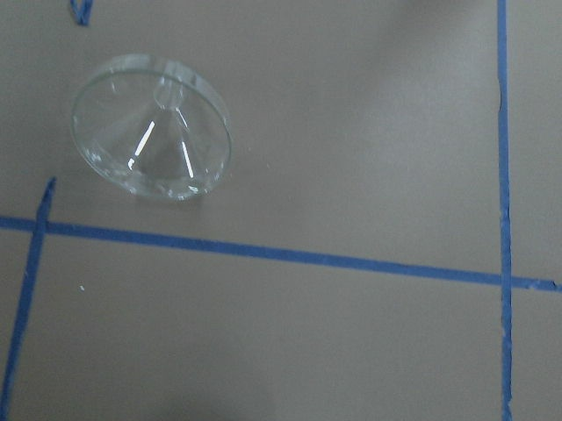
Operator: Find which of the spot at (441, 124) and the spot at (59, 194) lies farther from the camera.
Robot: spot at (441, 124)
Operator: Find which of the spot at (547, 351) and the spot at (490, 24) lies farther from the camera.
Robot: spot at (490, 24)
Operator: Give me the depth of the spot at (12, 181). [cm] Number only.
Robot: 32.7
